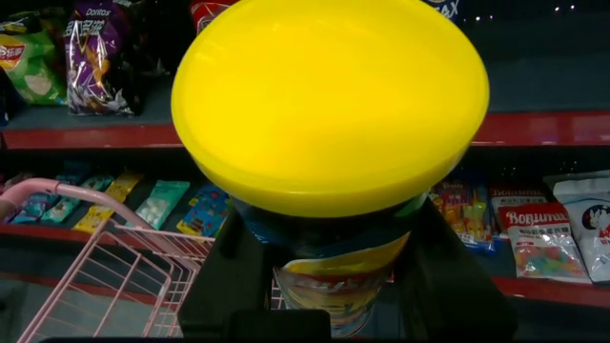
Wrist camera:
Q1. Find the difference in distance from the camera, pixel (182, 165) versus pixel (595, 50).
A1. Around 24.2 inches deeper.

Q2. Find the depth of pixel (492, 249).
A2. Somewhere near 26.0 inches.

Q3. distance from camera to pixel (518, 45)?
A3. It's roughly 19.3 inches from the lens.

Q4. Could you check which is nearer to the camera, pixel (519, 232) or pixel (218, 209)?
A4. Looks like pixel (519, 232).

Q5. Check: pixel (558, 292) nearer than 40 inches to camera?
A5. yes

